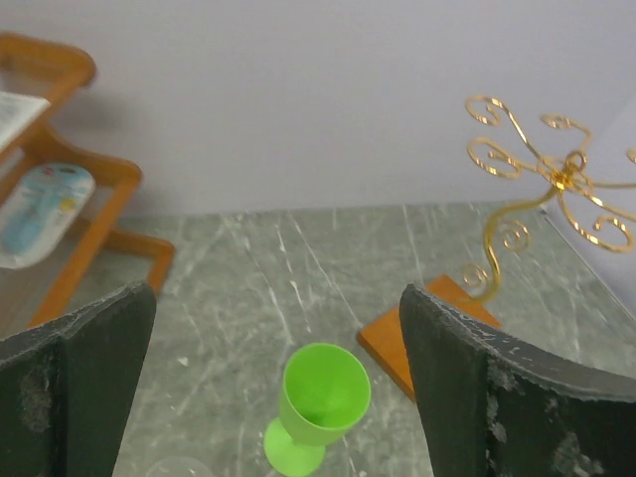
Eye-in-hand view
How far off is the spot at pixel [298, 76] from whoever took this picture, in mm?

Around 597 mm.

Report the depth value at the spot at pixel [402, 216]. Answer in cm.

Around 84.7 cm.

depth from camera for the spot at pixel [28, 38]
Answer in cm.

Around 41.6 cm.

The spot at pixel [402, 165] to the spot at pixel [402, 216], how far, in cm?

Around 10.5 cm.

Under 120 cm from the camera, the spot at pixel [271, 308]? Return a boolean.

True

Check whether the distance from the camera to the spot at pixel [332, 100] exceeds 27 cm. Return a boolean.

True

